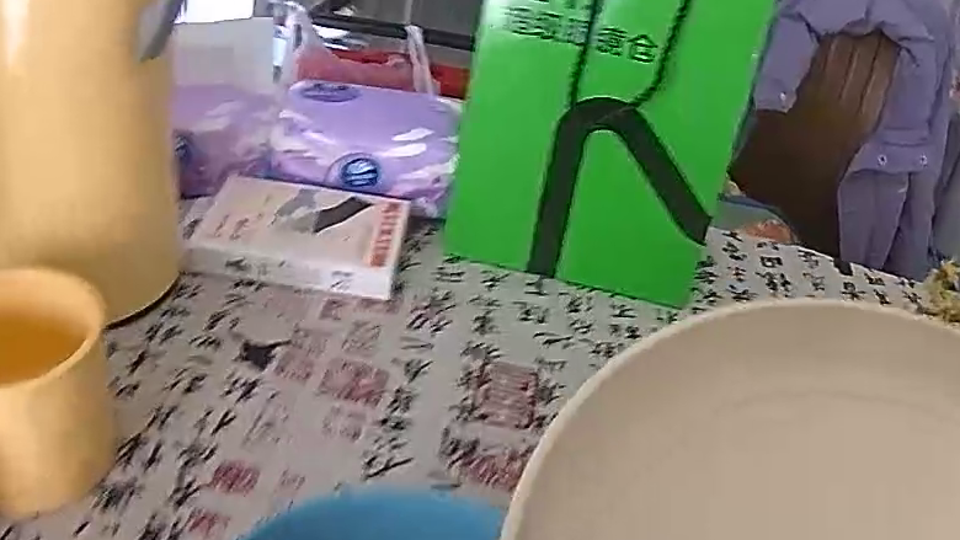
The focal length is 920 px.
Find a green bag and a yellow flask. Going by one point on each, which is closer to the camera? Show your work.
Green bag: pixel (612, 83), depth ≈ 54.4 cm
Yellow flask: pixel (58, 46), depth ≈ 38.4 cm
Depths: 38.4 < 54.4
Closer to the camera: yellow flask
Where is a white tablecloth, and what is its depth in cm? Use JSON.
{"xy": [353, 390], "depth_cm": 49.0}
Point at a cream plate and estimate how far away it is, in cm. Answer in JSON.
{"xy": [858, 538], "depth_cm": 20.4}
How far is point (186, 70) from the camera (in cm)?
57.5
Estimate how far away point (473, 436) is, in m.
0.479
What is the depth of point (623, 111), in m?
0.554
